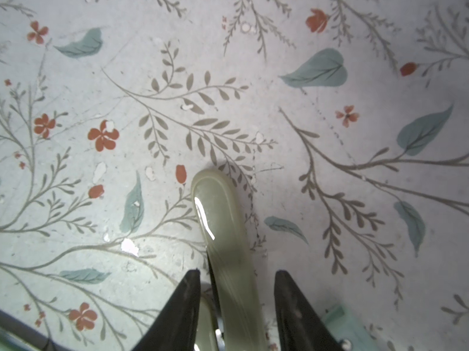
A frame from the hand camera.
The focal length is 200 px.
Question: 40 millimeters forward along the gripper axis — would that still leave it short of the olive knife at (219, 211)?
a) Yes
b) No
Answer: b) No

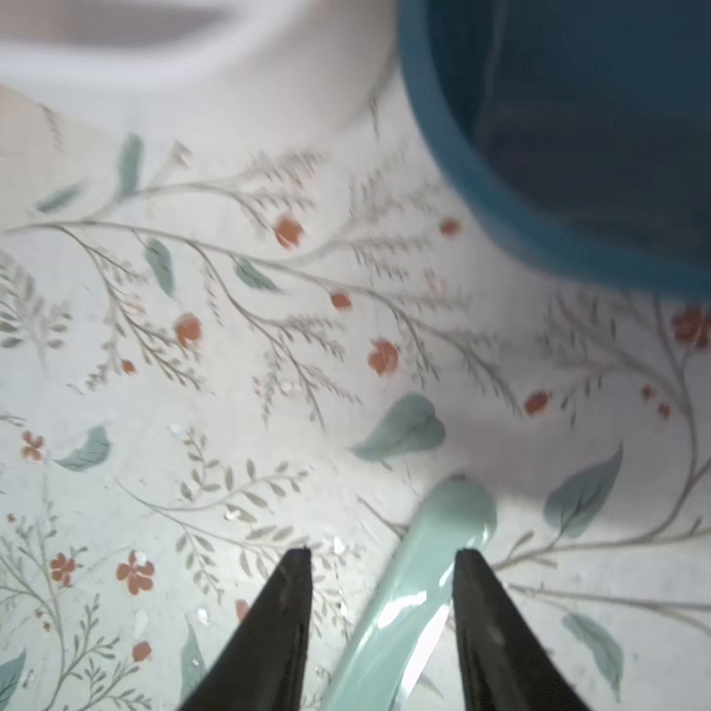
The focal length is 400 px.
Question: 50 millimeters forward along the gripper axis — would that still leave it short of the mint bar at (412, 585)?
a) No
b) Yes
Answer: a) No

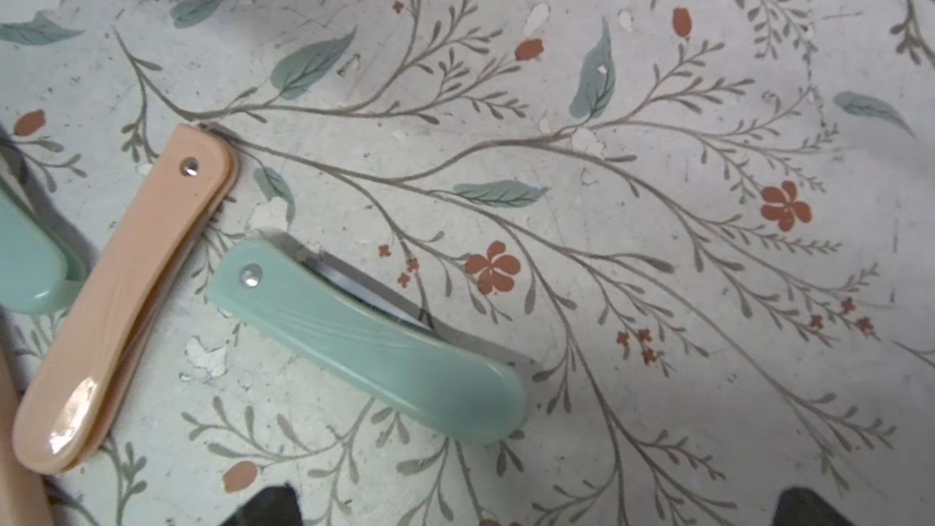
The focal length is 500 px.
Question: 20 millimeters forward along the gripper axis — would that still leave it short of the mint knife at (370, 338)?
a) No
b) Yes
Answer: b) Yes

